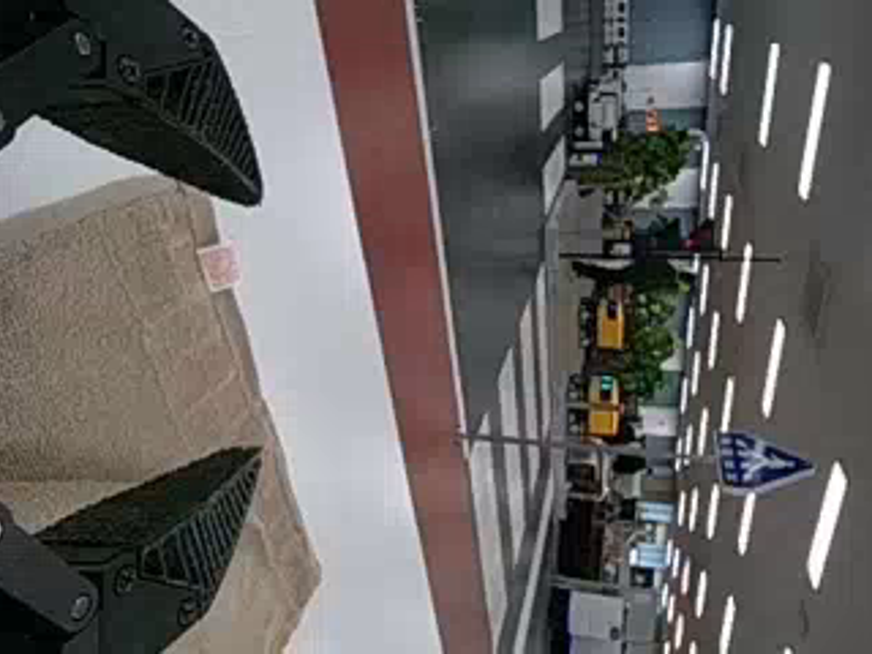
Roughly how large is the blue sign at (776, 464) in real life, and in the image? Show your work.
Real size ≈ 50.1 cm
Opposite edges: (718, 464), (813, 464)
Size in the image = 813 - 718 = 95 px
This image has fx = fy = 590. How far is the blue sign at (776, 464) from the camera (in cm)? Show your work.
Depth = focal length × real size / size in the image = 590 × 50.1 / 95 = 311.1 cm
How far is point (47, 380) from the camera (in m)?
0.248
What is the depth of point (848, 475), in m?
4.493
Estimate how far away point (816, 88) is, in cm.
574.2
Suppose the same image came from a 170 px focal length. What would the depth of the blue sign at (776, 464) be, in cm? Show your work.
Depth = focal length × real size / size in the image = 170 × 50.1 / 95 = 89.7 cm
